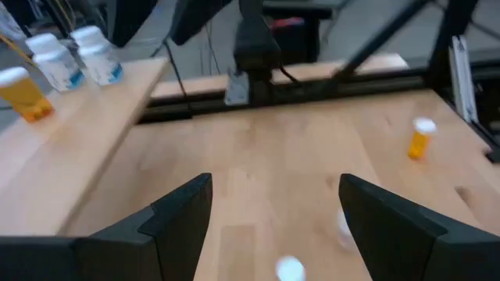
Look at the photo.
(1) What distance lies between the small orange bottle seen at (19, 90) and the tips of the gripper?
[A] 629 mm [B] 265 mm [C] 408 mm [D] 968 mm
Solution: C
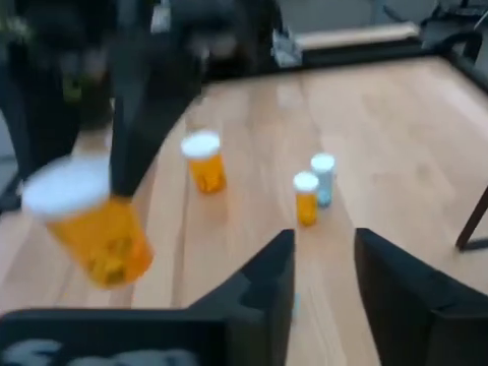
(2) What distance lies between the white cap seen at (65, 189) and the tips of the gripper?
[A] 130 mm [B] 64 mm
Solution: A
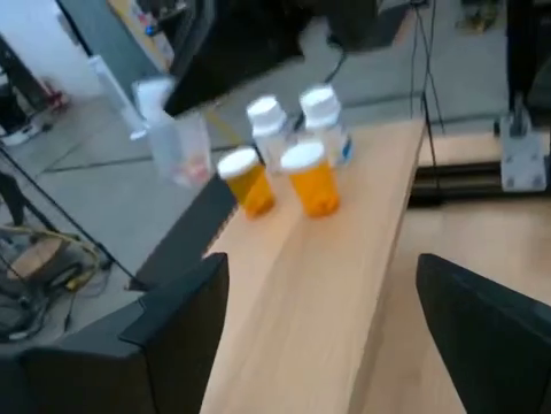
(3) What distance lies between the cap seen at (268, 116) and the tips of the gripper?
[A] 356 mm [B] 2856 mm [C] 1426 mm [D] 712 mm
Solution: A
